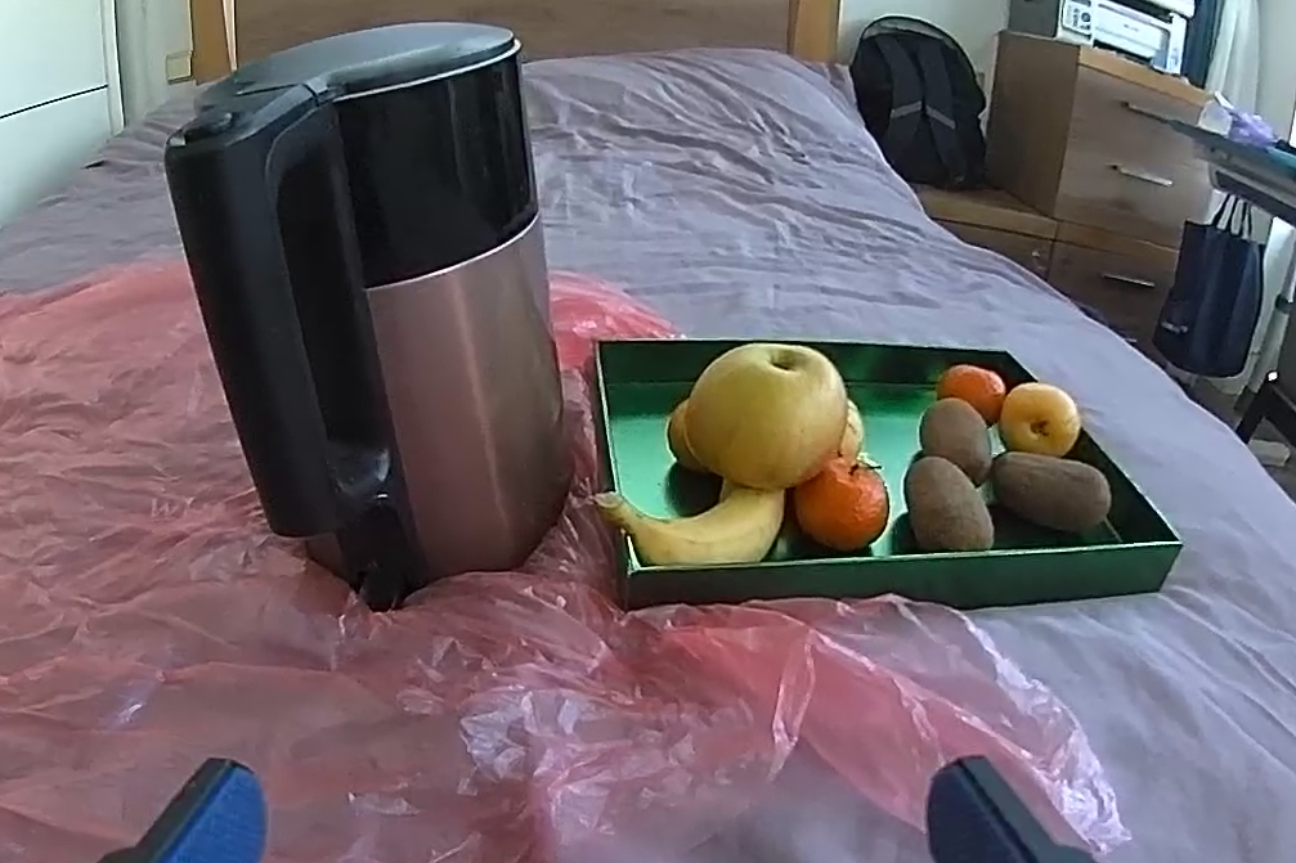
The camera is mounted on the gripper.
**Question:** From the camera's view, compared with the kettle, is the apple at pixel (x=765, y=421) right or left?
**Answer:** Right

**Question:** With the gripper camera fixed, should the smaller orange at pixel (x=844, y=508) be shifted right or left to centre it horizontally?
**Answer:** Left

**Question:** The kettle is where the banana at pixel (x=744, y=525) has to end up. Which way does it move, left or right?
**Answer:** Left

**Question:** Depth check: is the smaller orange at pixel (x=844, y=508) closer to or farther from the camera than the kettle is? Answer closer or farther.
**Answer:** Farther

**Question:** Can you confirm whether the apple is wider than 11 cm?
**Answer:** No

**Question:** In the frame, which way do you look from the kettle to find the banana: down or up?
**Answer:** Down

